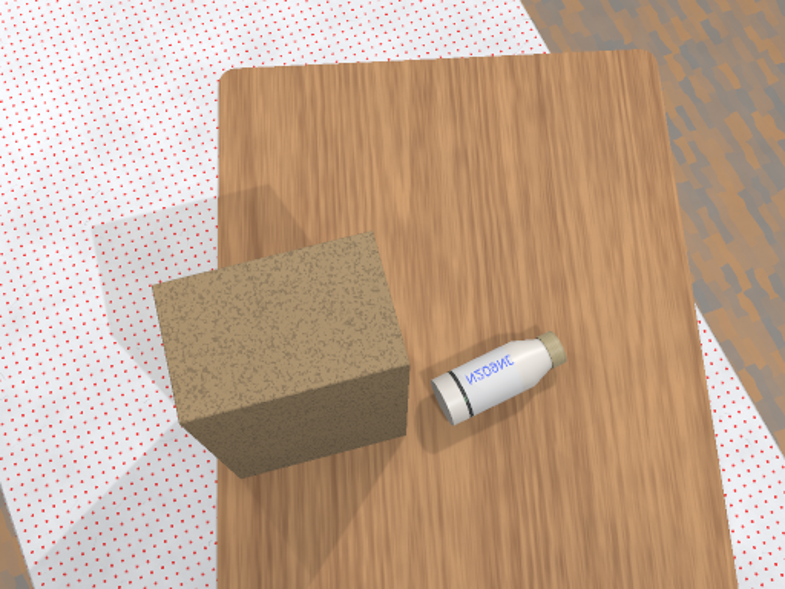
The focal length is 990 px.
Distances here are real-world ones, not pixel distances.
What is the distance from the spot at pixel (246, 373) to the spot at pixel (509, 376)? around 0.283 m
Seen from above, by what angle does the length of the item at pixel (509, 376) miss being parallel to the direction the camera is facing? around 65°
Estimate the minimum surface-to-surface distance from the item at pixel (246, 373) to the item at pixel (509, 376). around 0.031 m
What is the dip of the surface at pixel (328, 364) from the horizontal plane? around 0°
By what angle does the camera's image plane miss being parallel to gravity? around 72°
